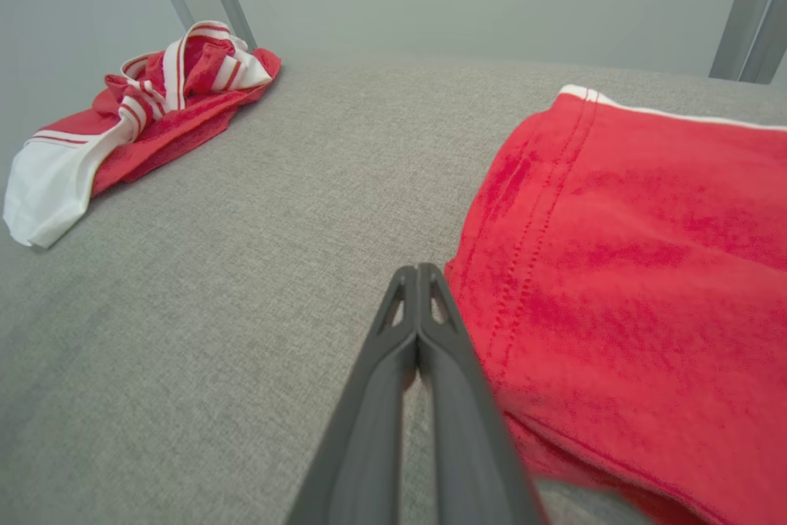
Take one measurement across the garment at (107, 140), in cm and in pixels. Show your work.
True size ≈ 23.9 cm
Edges: (4, 210), (246, 47)
Size in pixels = √((246 − 4)² + (210 − 47)²) = 292 px
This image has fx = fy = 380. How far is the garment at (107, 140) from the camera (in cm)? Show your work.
Distance = focal length × true size ÷ size in pixels = 380 × 23.9 ÷ 292 = 31.1 cm
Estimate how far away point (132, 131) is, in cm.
29.1
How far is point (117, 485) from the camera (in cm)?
14.4
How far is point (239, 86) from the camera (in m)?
0.342
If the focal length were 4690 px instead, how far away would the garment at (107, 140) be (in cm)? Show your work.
Distance = focal length × true size ÷ size in pixels = 4690 × 23.9 ÷ 292 = 383.9 cm
